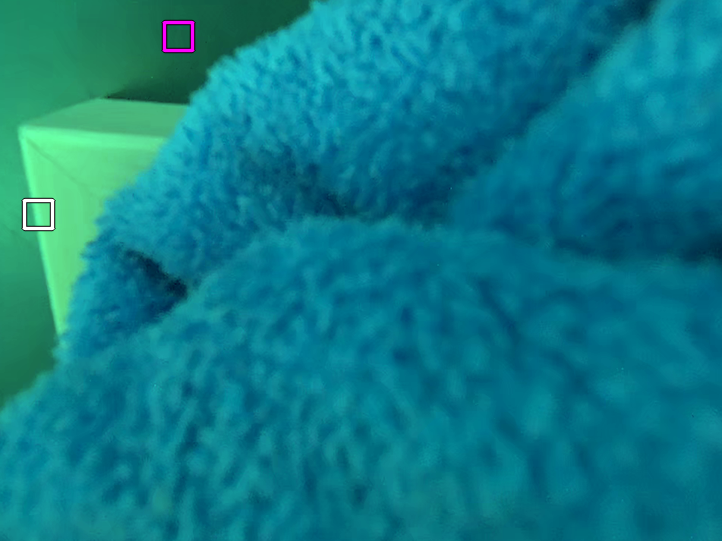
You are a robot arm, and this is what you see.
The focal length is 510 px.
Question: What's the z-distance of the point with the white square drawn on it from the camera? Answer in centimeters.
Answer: 8.6 centimetres.

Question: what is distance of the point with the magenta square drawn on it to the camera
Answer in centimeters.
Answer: 8.6 centimetres.

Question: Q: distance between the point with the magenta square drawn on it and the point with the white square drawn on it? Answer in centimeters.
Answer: 3.9 centimetres.

